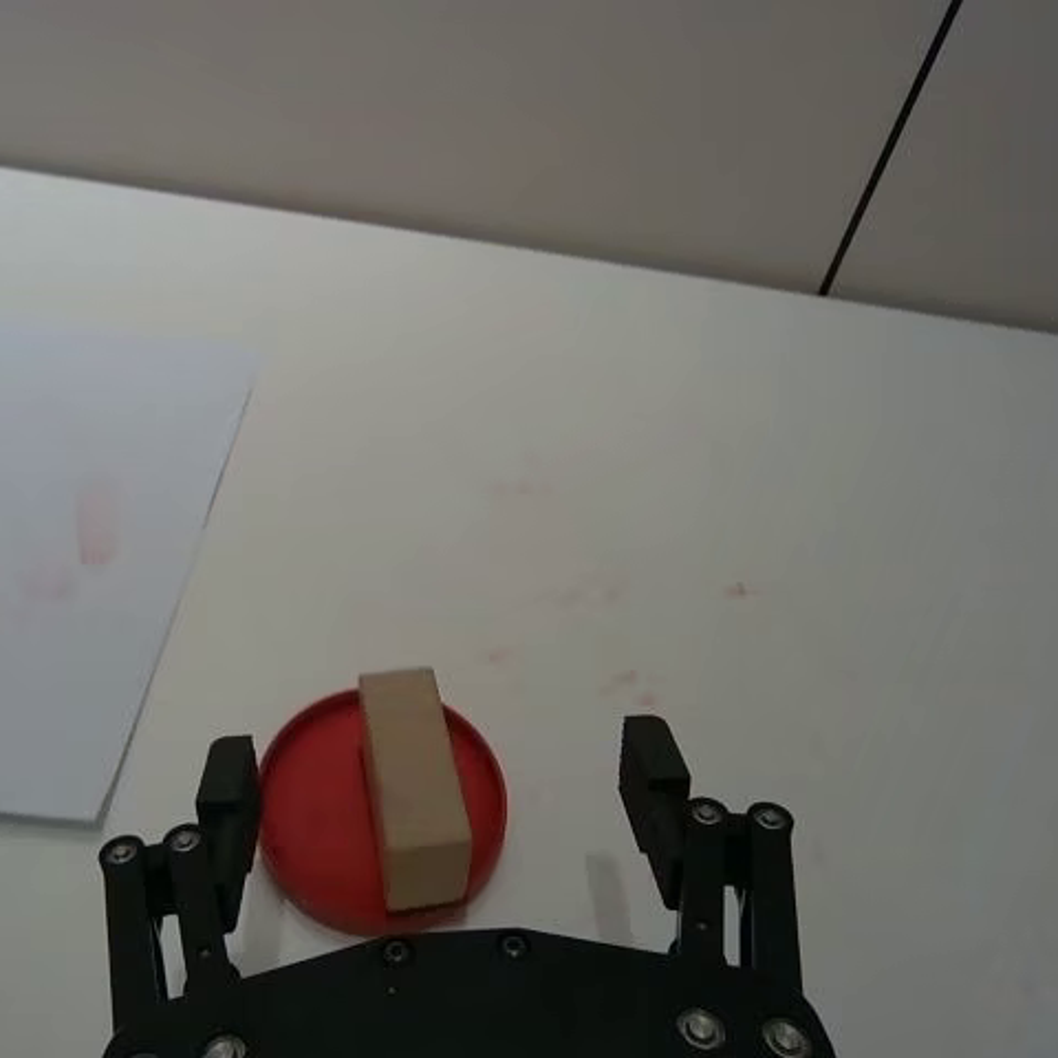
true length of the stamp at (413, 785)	58 mm
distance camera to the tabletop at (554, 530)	315 mm
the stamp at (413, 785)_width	21 mm
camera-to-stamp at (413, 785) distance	205 mm
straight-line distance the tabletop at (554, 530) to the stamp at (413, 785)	135 mm
